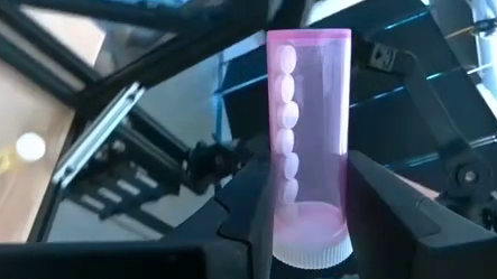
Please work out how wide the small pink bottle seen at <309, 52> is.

0.019 m

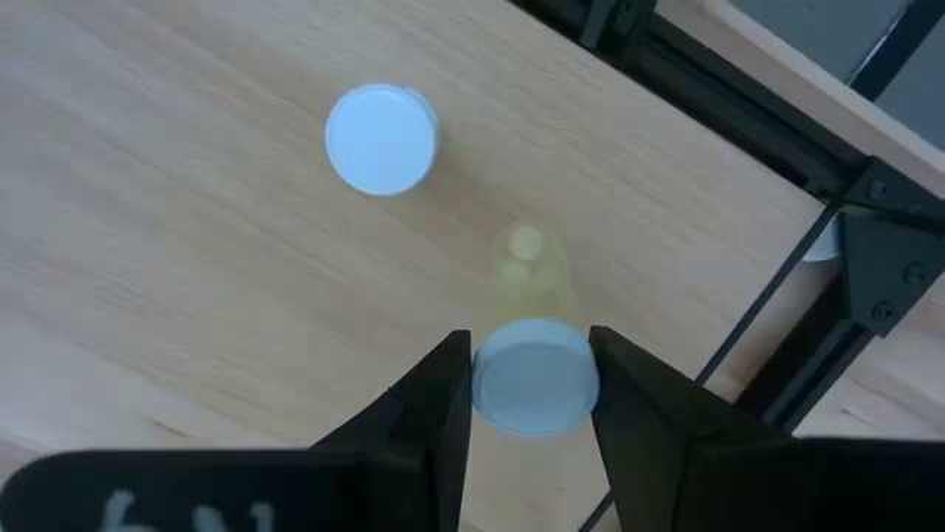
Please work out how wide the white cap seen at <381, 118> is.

0.026 m

